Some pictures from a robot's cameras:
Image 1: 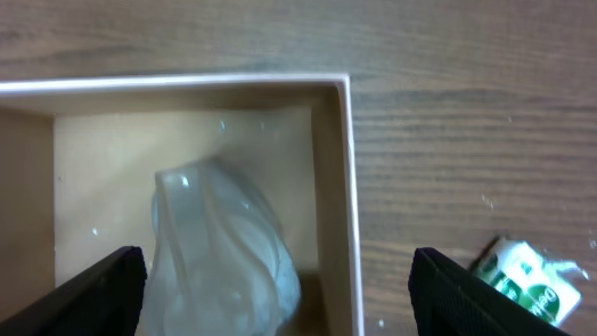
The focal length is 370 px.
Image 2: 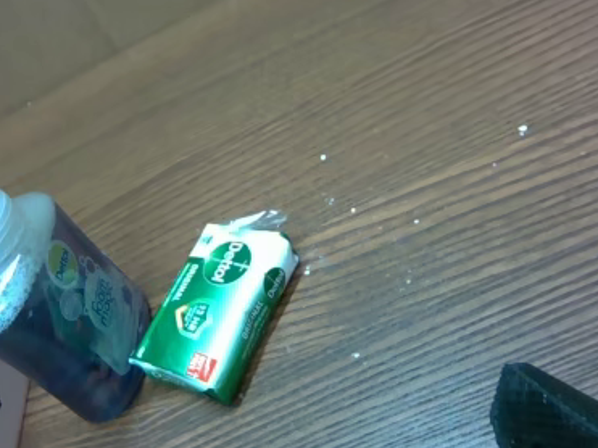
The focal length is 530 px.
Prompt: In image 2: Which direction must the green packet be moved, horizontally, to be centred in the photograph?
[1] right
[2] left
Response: 1

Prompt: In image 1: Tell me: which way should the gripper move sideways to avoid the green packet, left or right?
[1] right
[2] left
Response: 2

